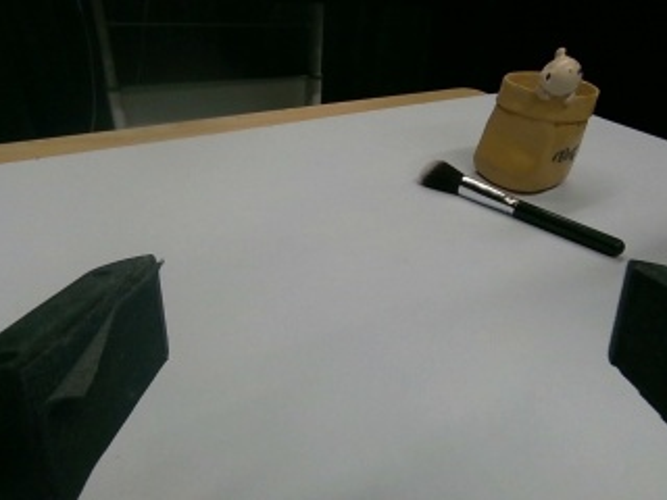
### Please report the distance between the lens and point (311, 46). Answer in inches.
70.1 inches, roughly.

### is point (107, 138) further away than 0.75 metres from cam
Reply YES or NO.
NO

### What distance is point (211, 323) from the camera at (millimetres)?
It's about 223 millimetres away.

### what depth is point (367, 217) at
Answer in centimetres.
Estimated at 31.8 centimetres.

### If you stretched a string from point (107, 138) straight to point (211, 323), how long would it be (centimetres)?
roughly 31.7 centimetres

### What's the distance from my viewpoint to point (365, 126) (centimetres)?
Roughly 47.7 centimetres.

